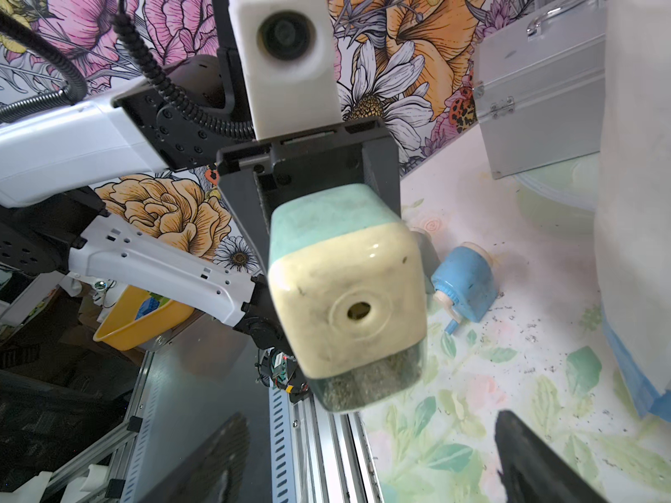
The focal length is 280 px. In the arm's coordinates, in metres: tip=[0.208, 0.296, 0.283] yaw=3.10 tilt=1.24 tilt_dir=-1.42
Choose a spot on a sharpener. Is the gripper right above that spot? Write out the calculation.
Sharpener: at (346, 295)
Spot straight below the gripper: (509, 494)
Gap right in the picture ≈ 0.008 m, ignoring height (the point only appears left of the landing spot because of the viewpoint)
Gap up in the picture ≈ 0.027 m
Picture right, in the arm's axes = (cos(yaw), sin(yaw)) = (cos(3.10), sin(3.10)) = (-0.999, 0.042)
Picture up, in the arm's axes = (-sin(yaw), cos(yaw)) = (-0.042, -0.999)
Move = gap right × picture right + gap up × picture up = 0.008 × (-0.999, 0.042) + 0.027 × (-0.042, -0.999) = (-0.009, -0.027) m
New position = tip + move = (0.208, 0.296) + (-0.009, -0.027) = (0.199, 0.269) m
Length of the move = √((-0.009)² + (-0.027)²) = 0.028 m
Lined up (within 0.02 m)? 0.028 ≥ 0.02, so no
